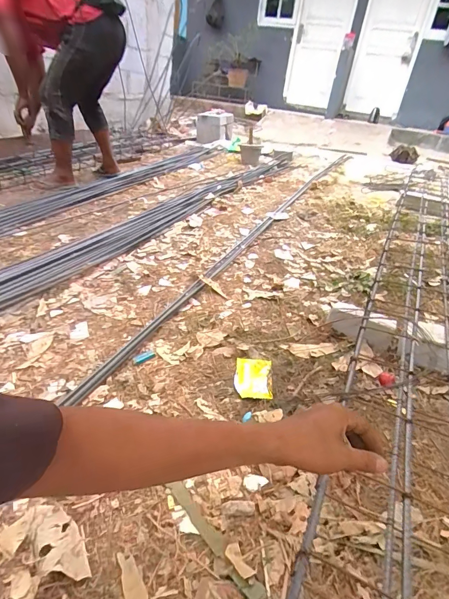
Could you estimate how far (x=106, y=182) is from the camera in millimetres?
2008

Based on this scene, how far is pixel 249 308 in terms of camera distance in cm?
121.8

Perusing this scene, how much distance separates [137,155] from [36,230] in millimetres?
1477

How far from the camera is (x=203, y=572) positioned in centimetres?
55.1

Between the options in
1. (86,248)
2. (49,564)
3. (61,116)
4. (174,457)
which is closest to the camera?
(174,457)

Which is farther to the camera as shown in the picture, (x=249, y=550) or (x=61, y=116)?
(x=61, y=116)

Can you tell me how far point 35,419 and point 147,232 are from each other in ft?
4.490

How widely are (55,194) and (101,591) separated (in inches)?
67.60

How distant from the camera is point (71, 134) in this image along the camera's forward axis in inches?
65.75

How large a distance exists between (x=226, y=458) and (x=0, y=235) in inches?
54.84

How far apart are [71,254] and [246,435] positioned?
1215mm

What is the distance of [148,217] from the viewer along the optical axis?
1728 millimetres

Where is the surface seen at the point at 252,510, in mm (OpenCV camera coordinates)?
(52, 386, 633)

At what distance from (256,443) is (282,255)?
1.311 meters

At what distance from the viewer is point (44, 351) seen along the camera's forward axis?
3.066 ft

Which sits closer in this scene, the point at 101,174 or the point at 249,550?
the point at 249,550

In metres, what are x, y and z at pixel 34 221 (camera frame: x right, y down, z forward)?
(-0.824, -0.337, 1.504)

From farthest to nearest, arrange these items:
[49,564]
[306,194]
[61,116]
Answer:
[306,194] → [61,116] → [49,564]

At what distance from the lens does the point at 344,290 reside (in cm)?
134.9

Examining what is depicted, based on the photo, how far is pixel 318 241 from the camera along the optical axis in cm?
177.4

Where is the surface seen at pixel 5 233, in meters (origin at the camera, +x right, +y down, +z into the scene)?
(-0.875, -0.264, 1.384)

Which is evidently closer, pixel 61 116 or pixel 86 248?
pixel 86 248

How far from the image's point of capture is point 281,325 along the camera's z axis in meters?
1.140
